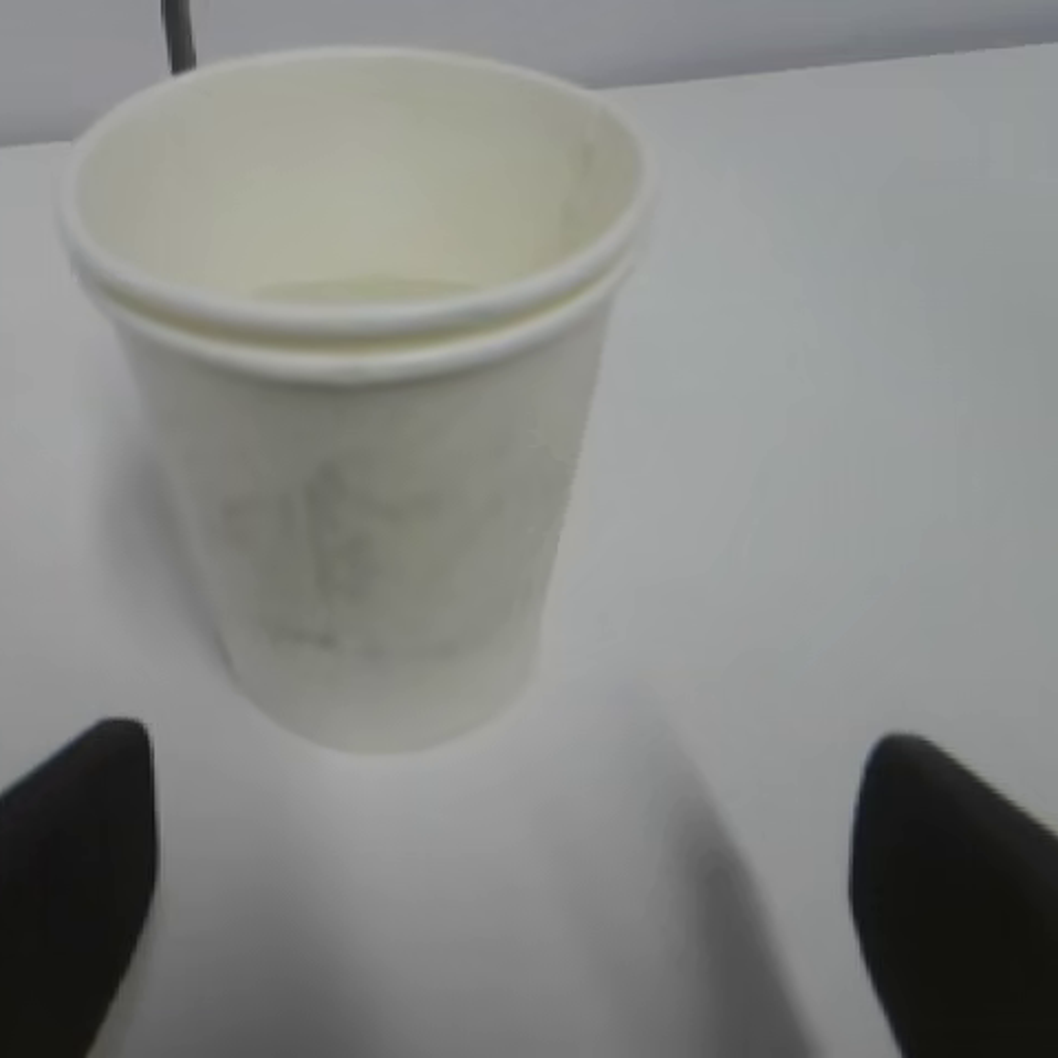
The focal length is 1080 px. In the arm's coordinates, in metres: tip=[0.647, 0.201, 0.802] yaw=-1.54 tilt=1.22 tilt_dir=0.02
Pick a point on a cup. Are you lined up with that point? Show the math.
Cup: pixel (366, 441)
Going straight down, the gripper lands at: (505, 927)
Error right in the picture: about -0.017 m
Error up in the picture: about 0.019 m
Picture right, in the arm's axes = (cos(yaw), sin(yaw)) = (cos(-1.54), sin(-1.54)) = (0.031, -1.000)
Picture up, in the arm's axes = (-sin(yaw), cos(yaw)) = (1.000, 0.031)
Move = error right * picture right + error up * picture up = -0.017 * (0.031, -1.000) + 0.019 * (1.000, 0.031) = (0.018, 0.018) m
Goal = tip + move = (0.647, 0.201) + (0.018, 0.018) = (0.665, 0.219) m
Distance to move = sqrt(0.018^2 + 0.018^2) = 0.025 m
Lined up (within 0.02 m)? 0.025 >= 0.02, so no
